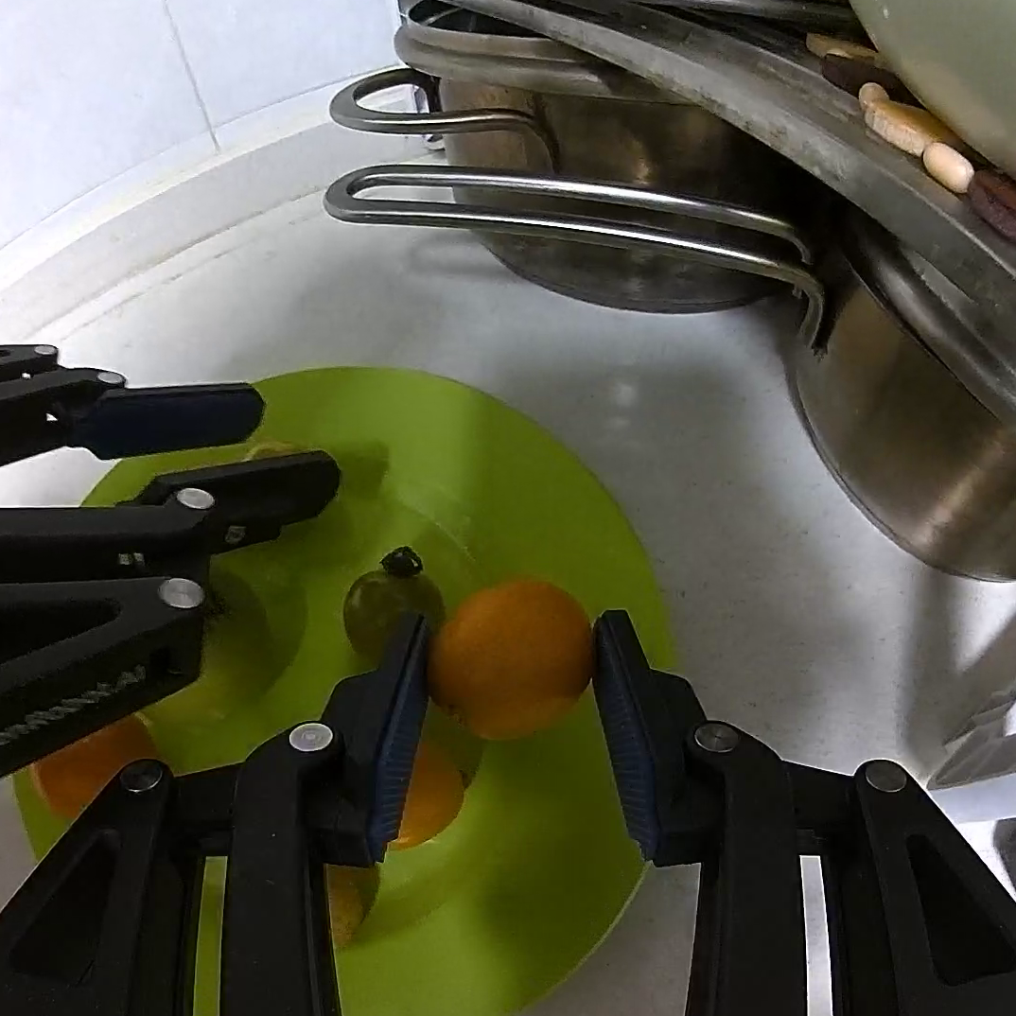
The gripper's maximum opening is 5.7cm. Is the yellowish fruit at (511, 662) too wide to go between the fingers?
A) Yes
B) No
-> B)
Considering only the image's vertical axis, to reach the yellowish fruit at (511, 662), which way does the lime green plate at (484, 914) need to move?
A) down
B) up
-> B)
